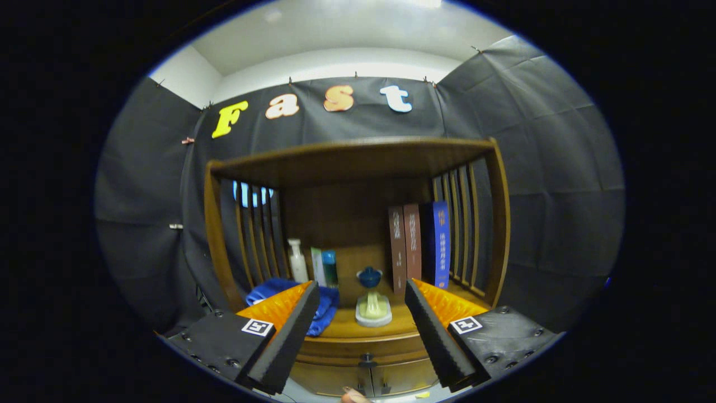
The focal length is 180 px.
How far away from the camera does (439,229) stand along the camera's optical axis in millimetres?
423

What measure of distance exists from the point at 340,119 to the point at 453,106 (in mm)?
793

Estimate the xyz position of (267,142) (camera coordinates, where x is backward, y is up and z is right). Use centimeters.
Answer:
(-99.4, 49.2, -60.4)

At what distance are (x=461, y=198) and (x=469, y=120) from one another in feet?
2.907

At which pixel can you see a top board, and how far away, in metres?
[358, 157], 0.320 metres

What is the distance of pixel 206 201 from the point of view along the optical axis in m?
0.254

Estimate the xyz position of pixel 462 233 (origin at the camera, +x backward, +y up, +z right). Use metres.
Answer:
(-0.408, -0.069, 0.255)

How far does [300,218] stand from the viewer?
2.059 feet

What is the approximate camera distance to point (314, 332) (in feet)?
0.841

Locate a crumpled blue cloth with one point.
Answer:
(324, 305)

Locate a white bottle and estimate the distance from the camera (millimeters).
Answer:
(297, 261), 497 millimeters

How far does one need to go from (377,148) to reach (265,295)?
406 millimetres

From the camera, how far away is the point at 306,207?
628 mm

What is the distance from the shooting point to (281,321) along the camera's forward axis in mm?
75

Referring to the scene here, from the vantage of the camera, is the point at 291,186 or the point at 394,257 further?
the point at 291,186

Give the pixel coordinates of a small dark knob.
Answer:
(367,357)

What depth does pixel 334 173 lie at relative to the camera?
0.448 m

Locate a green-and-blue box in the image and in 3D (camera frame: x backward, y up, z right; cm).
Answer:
(319,271), at (-50.6, -21.1, -12.4)

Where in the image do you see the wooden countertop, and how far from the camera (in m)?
(386, 330), 0.279 m

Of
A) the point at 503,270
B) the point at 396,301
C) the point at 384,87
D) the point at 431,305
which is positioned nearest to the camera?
the point at 431,305

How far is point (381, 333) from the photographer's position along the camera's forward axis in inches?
10.62

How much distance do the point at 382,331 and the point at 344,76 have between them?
1637mm

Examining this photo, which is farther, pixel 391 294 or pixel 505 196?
pixel 391 294
